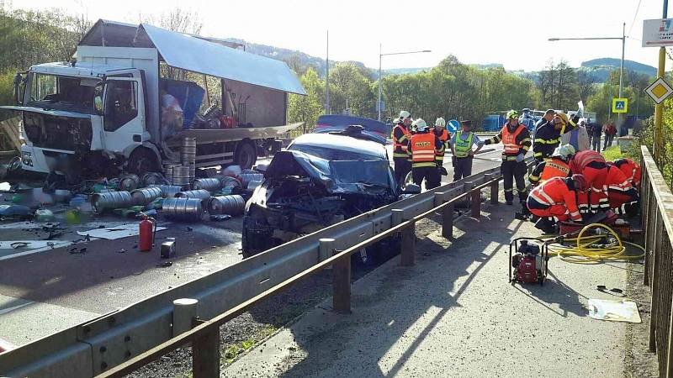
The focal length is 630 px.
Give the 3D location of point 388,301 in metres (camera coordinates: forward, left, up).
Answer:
(6.15, -0.51, -1.11)

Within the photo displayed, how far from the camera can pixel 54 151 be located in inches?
554

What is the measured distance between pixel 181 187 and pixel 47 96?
4339 mm

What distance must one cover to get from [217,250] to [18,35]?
2735 centimetres

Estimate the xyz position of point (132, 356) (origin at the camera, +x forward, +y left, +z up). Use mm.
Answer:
(3455, 1126, -926)

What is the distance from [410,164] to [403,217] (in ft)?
19.3

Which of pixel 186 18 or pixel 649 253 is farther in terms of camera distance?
pixel 186 18

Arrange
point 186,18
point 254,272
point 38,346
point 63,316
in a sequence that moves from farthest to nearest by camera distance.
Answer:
point 186,18 → point 63,316 → point 254,272 → point 38,346

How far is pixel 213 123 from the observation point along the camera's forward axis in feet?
60.3

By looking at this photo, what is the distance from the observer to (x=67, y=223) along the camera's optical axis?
1070 centimetres

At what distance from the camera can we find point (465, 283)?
22.4ft

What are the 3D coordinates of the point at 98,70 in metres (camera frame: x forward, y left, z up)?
(14.44, 5.48, 2.73)

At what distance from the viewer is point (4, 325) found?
18.3ft

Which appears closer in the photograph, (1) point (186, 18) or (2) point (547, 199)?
(2) point (547, 199)

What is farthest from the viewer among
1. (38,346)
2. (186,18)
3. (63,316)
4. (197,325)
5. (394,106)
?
(394,106)

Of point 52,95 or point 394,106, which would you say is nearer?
point 52,95

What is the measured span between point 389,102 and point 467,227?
60450mm

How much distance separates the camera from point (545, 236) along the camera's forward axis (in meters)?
9.20

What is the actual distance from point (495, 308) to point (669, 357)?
8.43 ft

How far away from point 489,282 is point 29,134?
458 inches

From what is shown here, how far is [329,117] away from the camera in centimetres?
1535

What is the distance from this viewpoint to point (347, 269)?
5.71 m

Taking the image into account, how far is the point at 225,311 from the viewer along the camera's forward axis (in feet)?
14.2
